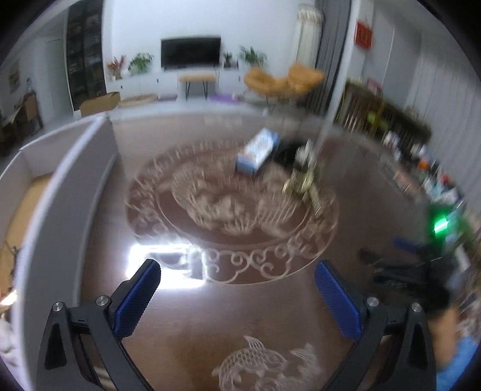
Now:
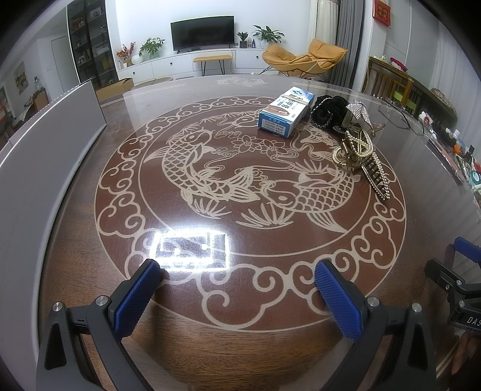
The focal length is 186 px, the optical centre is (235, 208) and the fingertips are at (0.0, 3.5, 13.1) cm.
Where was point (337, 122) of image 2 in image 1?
[291, 163]
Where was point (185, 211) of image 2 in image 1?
[191, 224]
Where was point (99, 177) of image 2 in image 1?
[124, 198]
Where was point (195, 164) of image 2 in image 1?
[194, 193]
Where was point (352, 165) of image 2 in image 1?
[295, 195]
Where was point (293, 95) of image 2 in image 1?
[261, 142]
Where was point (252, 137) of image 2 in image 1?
[230, 174]
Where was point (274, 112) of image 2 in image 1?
[245, 157]
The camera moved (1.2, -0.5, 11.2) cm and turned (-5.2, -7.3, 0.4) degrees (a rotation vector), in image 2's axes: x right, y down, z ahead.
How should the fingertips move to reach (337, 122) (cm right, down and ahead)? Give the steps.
Match in image 1: (291, 163)
Lens distortion: too large to triangulate
Depth ≈ 20.2 cm
Right of the camera ≈ 13.6 cm
Down from the camera ≈ -11.5 cm
From the fingertips = (right, down, depth) - fingertips = (13.6, -11.5, 20.2) - (0.0, 3.5, 13.1) = (13.6, -15.0, 7.1) cm
Between the fingers? no
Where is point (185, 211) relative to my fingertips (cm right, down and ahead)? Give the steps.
Match in image 1: (191, 224)
Lens distortion: small
With the camera's turn undone = (191, 224) rotated by (5.2, 7.3, -0.4) degrees = (216, 207)
Shift in x = 216 - 185 = 31 px
Pixels from centre = 216 - 235 = -19 px
Depth = (focal length × move right - pixels from centre × move ahead) / shift = (186 × 1.2 - (-19) × 11.2) / 31 = (223.2 - (-212.8)) / 31 = 436 / 31 = 14.1 cm
Right of the camera = (x - centre x) × depth / focal length = (185 - 235) × 14.1 / 186 = -3.8 cm
Down from the camera = (y - centre y) × depth / focal length = (211 - 208) × 14.1 / 186 = 0.2 cm
From the fingertips = (right, down, depth) - fingertips = (-3.8, 0.2, 14.1) - (0.0, 3.5, 13.1) = (-3.8, -3.3, 1.0) cm
Between the fingers? no
